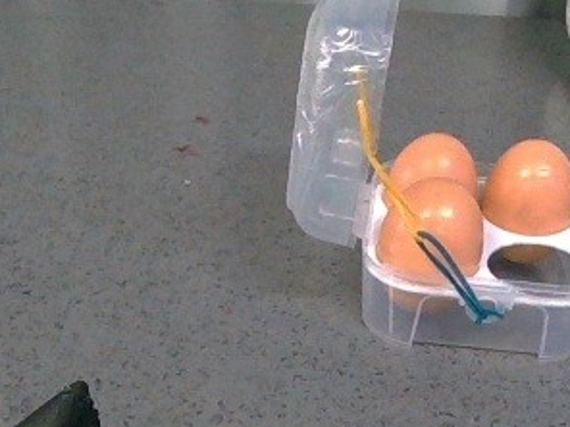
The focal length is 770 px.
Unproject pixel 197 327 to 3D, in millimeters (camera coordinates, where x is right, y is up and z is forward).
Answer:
(-36, -48, 322)

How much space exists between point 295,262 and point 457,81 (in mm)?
283

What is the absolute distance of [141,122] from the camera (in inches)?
19.92

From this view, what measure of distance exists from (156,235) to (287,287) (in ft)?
0.254

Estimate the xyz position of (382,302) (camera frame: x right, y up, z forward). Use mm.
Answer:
(39, -36, 305)

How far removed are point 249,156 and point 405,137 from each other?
0.338 feet

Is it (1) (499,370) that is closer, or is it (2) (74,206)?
(1) (499,370)

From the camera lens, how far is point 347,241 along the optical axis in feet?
1.005

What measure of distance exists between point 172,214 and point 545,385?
0.676ft

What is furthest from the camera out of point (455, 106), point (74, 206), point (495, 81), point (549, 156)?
point (495, 81)

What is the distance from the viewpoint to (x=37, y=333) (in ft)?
1.044

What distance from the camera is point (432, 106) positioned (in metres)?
0.540

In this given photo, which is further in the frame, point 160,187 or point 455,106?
point 455,106

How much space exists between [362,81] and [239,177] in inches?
7.14

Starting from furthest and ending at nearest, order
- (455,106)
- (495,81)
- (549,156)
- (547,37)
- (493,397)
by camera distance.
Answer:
1. (547,37)
2. (495,81)
3. (455,106)
4. (549,156)
5. (493,397)

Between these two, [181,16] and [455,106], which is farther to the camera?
[181,16]

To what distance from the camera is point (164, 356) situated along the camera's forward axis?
30.6 centimetres

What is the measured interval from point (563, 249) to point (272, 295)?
0.127 meters

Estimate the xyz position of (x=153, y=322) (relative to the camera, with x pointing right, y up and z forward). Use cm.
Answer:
(-5.4, -4.6, 32.4)

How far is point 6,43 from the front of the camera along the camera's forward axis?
0.645 m

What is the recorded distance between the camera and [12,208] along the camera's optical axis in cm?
40.6

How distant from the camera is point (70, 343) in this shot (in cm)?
31.3

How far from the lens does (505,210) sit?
329mm
